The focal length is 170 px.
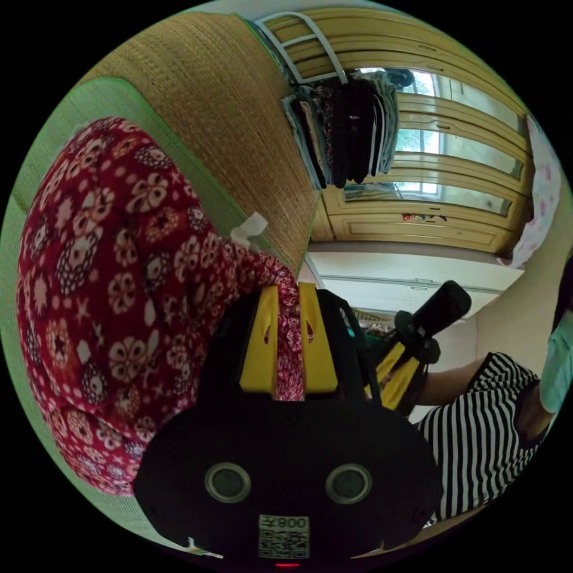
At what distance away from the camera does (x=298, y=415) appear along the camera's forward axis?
4.8cm

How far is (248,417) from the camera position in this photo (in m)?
0.047

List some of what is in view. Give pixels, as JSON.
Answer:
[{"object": "vest", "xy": [113, 286]}, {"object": "green mat", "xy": [113, 95]}]

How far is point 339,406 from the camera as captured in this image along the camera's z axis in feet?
0.162

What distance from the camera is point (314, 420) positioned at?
0.150ft

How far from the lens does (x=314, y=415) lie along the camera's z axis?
0.047 m

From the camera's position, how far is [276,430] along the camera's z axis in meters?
0.043

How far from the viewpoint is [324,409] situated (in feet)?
0.160

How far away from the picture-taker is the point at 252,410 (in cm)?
4.9
